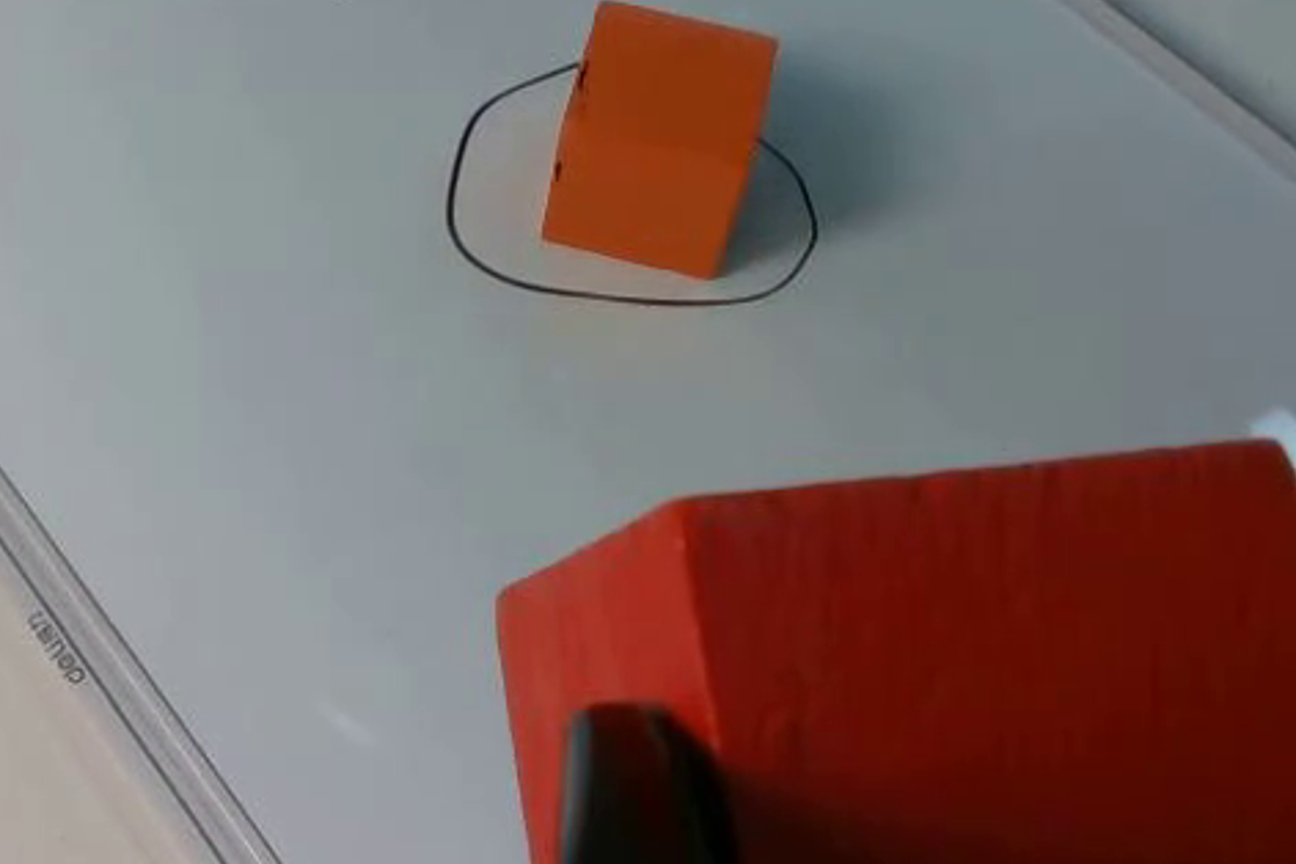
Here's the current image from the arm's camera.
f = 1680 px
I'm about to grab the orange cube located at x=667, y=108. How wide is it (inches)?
2.0in, roughly.
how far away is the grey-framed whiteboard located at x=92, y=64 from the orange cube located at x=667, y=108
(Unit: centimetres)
About 18.3cm, straight-line.
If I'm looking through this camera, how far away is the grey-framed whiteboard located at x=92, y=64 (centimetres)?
51.4cm or so.
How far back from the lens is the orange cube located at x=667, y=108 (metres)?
0.438m from the camera.
